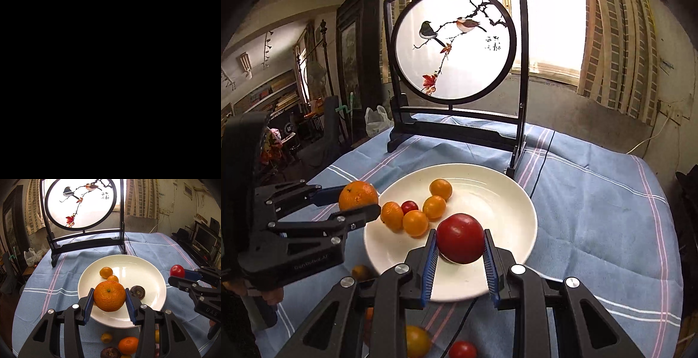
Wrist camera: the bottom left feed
1. Is the big orange seen at (109,296) more than 3 in in width? (yes/no)
No
2. Work out how far the big orange seen at (109,296) is from the camera's viewpoint.
3.7 in
3. Work out how far the white plate seen at (158,278) is from the camera's viewpoint.
9.3 in
4. what is distance between the white plate seen at (158,278) and the big orange seen at (109,296)
8.3 in
